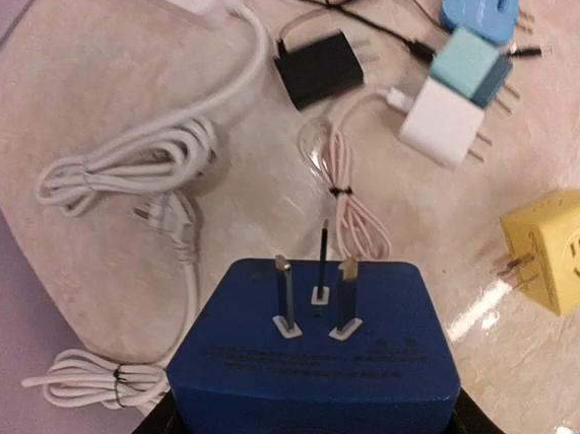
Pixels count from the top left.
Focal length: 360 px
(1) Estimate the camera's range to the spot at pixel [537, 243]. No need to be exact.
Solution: 18 centimeters
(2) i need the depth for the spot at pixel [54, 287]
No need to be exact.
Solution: 31 centimeters
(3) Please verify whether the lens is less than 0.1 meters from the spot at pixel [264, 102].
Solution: no
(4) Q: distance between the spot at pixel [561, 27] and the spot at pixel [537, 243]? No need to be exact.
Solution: 20 centimeters
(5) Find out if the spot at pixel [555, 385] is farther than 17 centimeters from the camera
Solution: yes
